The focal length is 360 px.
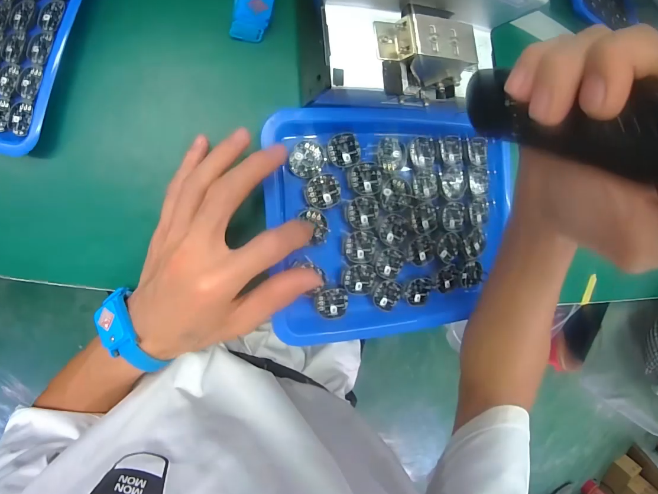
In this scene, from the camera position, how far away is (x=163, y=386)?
0.873 feet

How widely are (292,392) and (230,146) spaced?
25.8 centimetres

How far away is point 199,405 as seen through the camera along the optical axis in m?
0.267

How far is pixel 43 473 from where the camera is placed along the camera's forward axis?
0.473 feet

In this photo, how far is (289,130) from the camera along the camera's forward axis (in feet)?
0.794

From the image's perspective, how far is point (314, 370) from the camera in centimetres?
43.8

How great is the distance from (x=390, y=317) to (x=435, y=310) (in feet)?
0.145

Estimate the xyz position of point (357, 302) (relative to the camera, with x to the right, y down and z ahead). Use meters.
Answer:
(0.024, 0.044, 0.287)

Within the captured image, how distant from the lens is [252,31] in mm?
230

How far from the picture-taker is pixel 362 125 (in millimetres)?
260

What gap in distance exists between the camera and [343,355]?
49.1 cm

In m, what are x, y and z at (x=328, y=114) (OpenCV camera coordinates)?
(0.002, -0.093, 0.245)

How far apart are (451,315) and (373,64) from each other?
0.736 feet

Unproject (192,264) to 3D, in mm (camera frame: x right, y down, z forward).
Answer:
(-74, 10, 189)

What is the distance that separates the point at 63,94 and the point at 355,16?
0.217 m

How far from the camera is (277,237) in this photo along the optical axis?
0.205 metres
